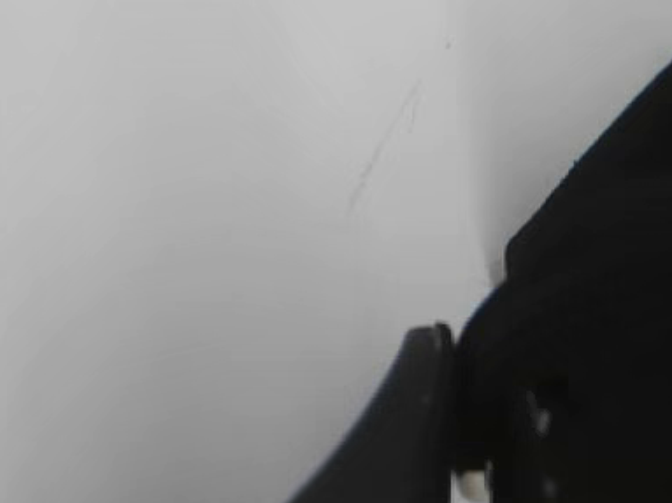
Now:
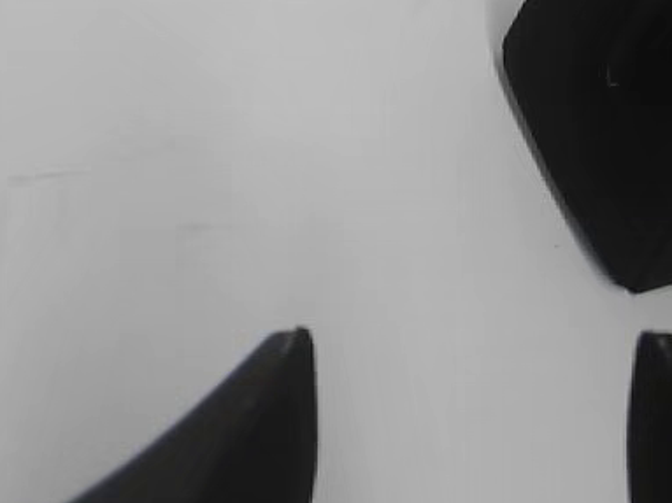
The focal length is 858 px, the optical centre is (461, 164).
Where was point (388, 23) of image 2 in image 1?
[185, 172]
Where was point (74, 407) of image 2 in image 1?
out of view
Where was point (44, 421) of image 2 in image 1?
out of view
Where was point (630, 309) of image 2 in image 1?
out of view
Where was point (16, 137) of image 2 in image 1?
out of view
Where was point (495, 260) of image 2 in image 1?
out of view
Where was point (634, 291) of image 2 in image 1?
out of view
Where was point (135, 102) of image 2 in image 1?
out of view
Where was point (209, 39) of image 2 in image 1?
out of view
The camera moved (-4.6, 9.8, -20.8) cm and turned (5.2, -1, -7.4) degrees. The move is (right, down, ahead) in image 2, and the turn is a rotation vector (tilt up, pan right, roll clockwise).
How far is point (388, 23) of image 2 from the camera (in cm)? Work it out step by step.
In image 1: (185, 172)
Lens distortion: small
Corrected for the turn = (185, 172) rotated by (-5.2, 1, 7.4) degrees = (197, 215)
Parallax in y = 215 - 23 = 192 px
Pixels from centre = 215 - 164 = 51 px
Depth = (focal length * move down - pixels from centre * move ahead) / parallax = (858 * 9.8 - 51 * (-20.8)) / 192 = (8408.4 - (-1060.8)) / 192 = 9469.2 / 192 = 49.3 cm
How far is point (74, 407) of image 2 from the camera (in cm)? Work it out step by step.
In image 1: out of view, so can't triangulate
Depth ≈ 35.4 cm
